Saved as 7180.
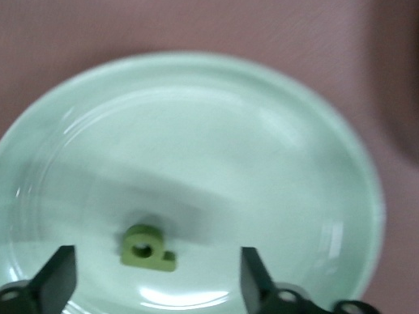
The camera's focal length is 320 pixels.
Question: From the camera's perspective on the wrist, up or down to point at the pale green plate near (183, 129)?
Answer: up

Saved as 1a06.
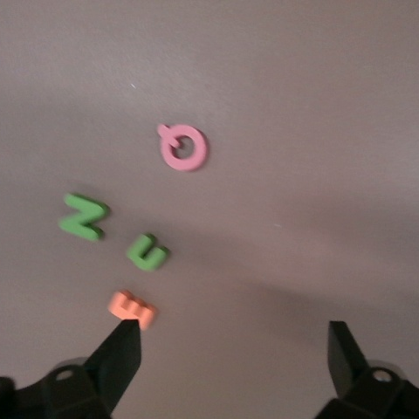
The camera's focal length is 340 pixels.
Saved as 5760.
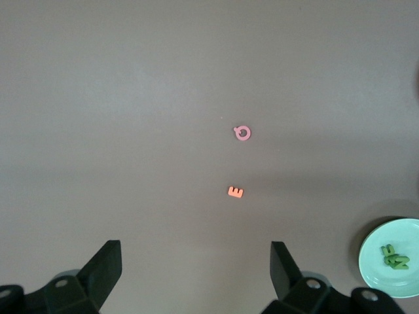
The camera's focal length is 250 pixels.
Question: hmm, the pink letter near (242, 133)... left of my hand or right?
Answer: right

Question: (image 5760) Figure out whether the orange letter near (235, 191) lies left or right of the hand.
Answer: right

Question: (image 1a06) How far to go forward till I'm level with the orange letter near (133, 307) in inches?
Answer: 4.1

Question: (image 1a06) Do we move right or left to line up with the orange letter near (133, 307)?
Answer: left

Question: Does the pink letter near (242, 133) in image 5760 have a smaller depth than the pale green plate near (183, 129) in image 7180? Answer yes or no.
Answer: No.

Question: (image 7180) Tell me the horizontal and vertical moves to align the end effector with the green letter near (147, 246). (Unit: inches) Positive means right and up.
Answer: [-0.3, +0.3]

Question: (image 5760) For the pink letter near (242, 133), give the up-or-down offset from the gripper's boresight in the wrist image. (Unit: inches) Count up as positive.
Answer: +3.3

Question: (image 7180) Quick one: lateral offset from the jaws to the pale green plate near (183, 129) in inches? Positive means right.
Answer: +0.5

